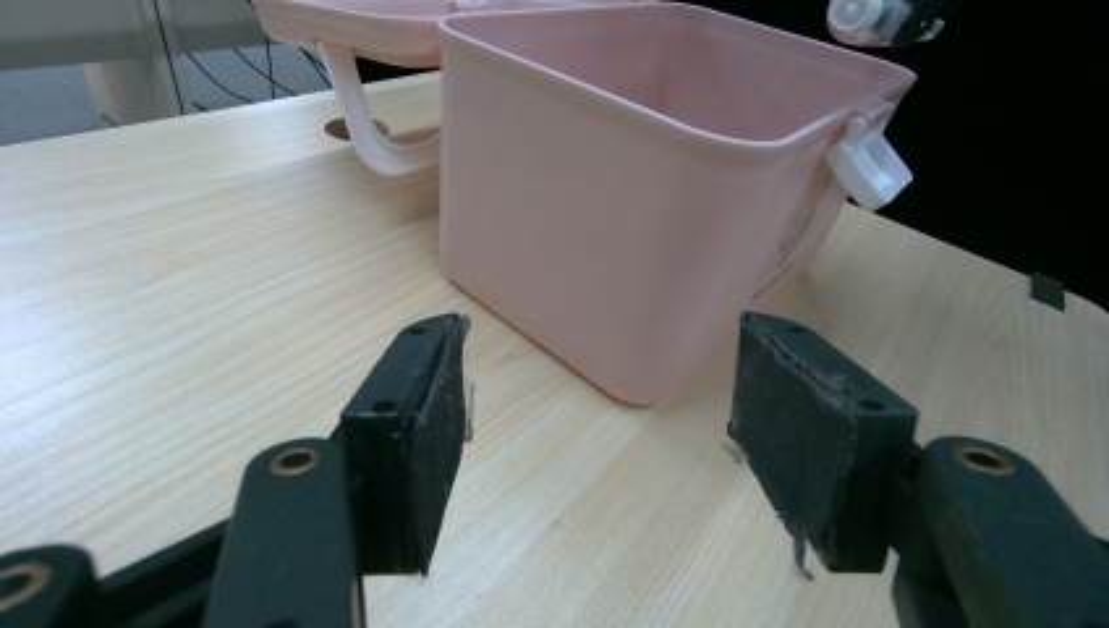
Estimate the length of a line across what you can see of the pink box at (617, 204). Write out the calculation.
Actual span ≈ 19.3 cm
Endpoints: (440, 204), (880, 204)
Apparent span = 880 − 440 = 440 px
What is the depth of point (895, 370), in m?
0.31
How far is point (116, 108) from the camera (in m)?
1.63
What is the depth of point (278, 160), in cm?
38.5
